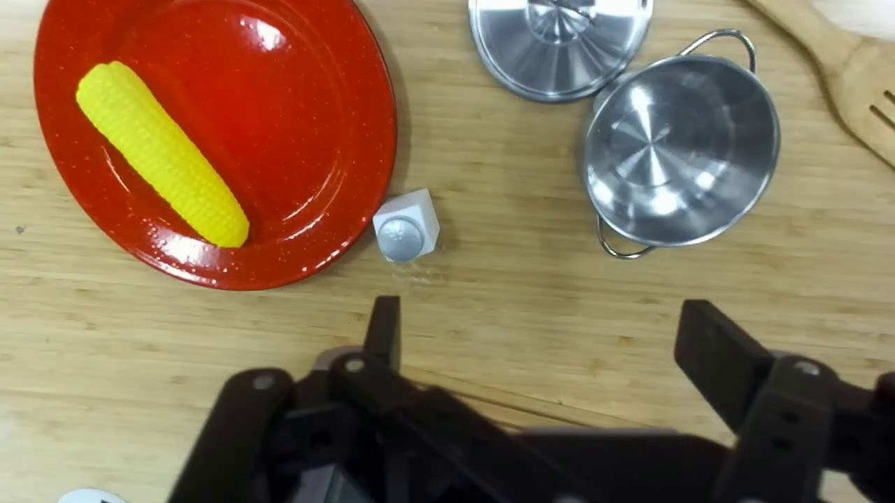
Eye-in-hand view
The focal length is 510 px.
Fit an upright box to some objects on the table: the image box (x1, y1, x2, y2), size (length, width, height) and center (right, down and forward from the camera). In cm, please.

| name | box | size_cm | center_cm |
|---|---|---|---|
| small white box | [373, 189, 440, 261] | [3.7, 3.7, 7.2] | [-2.7, -2.2, 37.1] |
| silver metal pot | [580, 29, 780, 260] | [13.6, 11.7, 6.0] | [15.3, -6.2, 35.5] |

